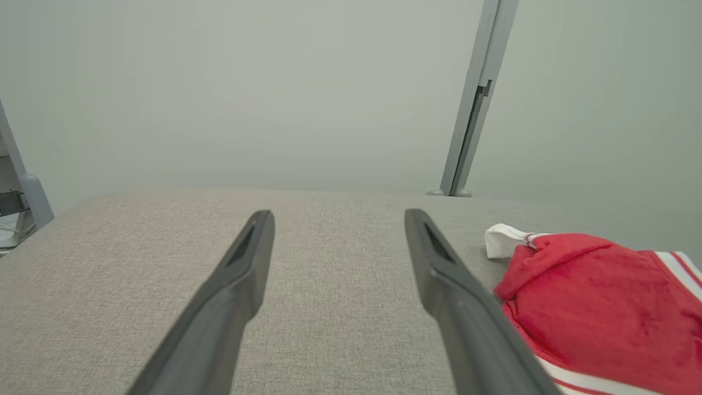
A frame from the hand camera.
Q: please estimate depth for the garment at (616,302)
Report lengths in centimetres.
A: 22.8 cm
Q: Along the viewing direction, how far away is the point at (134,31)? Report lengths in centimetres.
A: 57.8 cm
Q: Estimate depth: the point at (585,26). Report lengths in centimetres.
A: 62.7 cm
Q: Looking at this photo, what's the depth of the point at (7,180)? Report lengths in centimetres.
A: 121.0 cm
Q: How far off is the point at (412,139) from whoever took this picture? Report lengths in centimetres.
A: 72.7 cm
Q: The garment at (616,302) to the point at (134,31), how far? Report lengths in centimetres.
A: 77.7 cm
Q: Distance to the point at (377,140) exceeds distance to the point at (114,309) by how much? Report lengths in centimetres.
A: 45.4 cm
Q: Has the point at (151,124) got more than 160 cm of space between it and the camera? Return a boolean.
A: false
